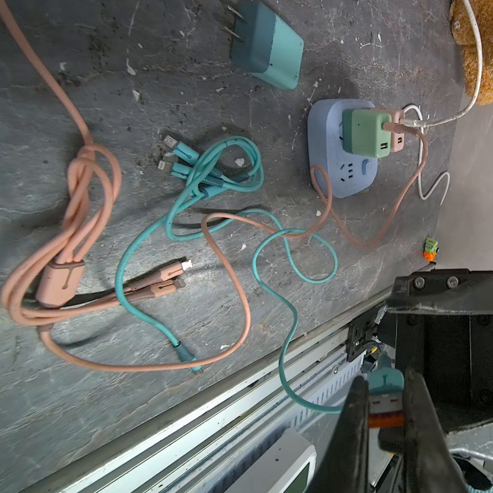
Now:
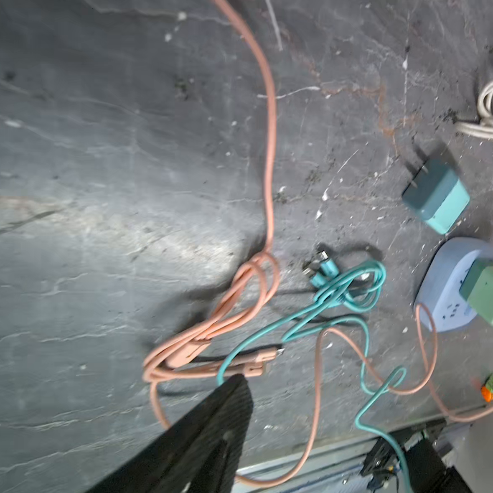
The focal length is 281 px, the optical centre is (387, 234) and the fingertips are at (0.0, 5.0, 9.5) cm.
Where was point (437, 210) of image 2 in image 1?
[270, 55]
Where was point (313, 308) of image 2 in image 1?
[190, 200]
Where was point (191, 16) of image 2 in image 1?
out of view
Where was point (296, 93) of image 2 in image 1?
out of view
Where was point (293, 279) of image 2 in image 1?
[151, 180]
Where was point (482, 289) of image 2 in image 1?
[358, 132]
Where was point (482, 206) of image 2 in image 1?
[331, 61]
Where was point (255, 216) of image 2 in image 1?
[48, 108]
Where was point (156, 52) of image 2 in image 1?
out of view
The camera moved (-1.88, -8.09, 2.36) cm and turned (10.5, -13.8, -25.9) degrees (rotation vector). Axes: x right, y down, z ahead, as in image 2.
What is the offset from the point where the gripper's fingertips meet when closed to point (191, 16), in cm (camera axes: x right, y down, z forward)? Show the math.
Same point in image 1: out of view, so can't triangulate
Depth ≈ 11.4 cm
Right of the camera ≈ -8.0 cm
Down from the camera ≈ -8.3 cm
Offset = (right, down, depth) - fingertips = (-8.0, -8.3, 11.4) - (0.0, 5.0, 9.5) = (-8.0, -13.3, 1.9) cm
If I closed now, would that point be between the fingertips? no
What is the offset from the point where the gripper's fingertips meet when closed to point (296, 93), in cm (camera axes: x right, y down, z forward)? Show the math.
Same point in image 1: out of view, so can't triangulate
Depth ≈ 14.9 cm
Right of the camera ≈ -4.9 cm
Down from the camera ≈ -7.0 cm
Offset = (right, down, depth) - fingertips = (-4.9, -7.0, 14.9) - (0.0, 5.0, 9.5) = (-4.9, -12.0, 5.4) cm
If I closed now, would that point be between the fingertips? no
